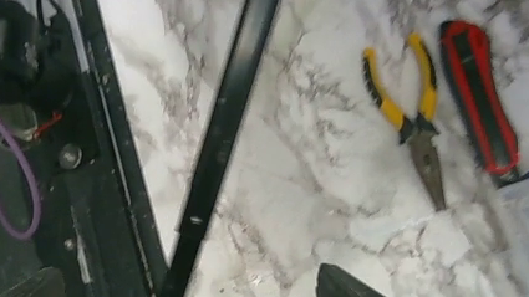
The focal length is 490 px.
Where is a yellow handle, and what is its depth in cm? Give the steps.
Position in the image: (415, 41)
Edge pixels: (418, 35), (432, 120)
Apparent size = √((432 - 418)² + (120 - 35)²) = 86 px
Real size ≈ 7.8 cm
Depth = focal length · real size / apparent size = 490 · 7.8 / 86 = 44.4 cm
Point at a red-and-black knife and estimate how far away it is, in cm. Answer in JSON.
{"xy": [464, 46], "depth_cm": 41.9}
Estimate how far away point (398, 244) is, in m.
0.431
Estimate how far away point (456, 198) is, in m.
0.420
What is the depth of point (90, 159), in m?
0.562
